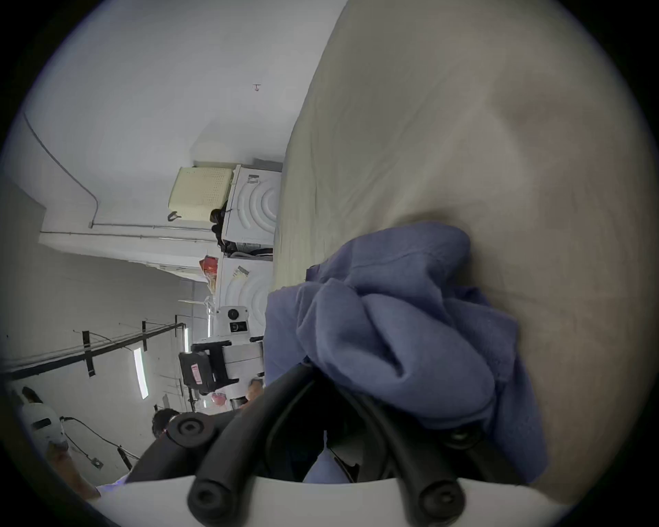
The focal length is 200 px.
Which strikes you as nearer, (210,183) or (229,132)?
(229,132)

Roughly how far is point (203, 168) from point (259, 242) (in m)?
0.815

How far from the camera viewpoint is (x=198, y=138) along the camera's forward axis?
966 millimetres

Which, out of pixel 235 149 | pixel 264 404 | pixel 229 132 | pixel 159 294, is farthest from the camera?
pixel 159 294

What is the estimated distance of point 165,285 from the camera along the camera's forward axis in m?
4.277

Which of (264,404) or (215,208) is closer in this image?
(264,404)

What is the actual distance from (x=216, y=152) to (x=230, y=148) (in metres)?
0.135

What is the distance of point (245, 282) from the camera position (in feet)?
3.518

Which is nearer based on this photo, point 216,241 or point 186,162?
point 186,162

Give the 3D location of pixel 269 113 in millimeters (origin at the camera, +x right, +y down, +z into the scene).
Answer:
(-348, -867, 875)

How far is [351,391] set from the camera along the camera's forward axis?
0.069 m

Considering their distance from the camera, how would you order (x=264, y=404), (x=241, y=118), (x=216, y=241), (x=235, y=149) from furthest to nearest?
(x=216, y=241)
(x=235, y=149)
(x=241, y=118)
(x=264, y=404)

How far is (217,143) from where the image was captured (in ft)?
3.451

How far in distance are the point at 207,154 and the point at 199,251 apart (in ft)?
3.423

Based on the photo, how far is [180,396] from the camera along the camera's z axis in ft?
9.586

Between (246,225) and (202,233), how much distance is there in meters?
1.088

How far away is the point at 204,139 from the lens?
992 millimetres

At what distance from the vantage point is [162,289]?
4.211 meters

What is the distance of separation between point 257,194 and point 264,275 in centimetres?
54.1

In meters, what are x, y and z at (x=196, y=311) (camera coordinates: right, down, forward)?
(-3.781, 1.343, 4.633)

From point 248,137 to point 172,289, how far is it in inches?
210.86

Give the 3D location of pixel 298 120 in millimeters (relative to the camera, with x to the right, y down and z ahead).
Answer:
(-153, -704, 787)

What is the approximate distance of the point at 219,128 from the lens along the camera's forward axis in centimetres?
92.4
